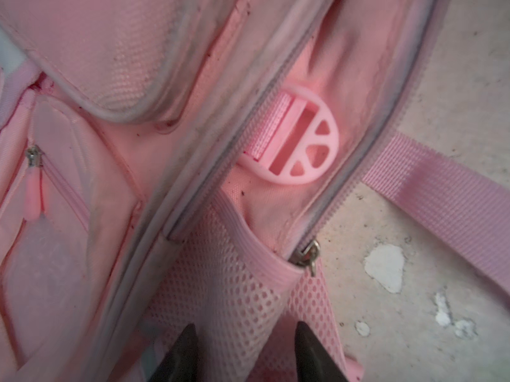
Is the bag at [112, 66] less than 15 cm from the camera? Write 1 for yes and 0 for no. 1
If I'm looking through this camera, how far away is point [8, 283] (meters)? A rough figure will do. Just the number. 0.14
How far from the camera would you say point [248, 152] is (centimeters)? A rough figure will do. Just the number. 8
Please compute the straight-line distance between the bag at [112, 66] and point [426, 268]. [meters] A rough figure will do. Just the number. 0.16
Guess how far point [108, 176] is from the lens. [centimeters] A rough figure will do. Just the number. 10
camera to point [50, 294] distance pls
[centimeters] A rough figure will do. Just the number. 12
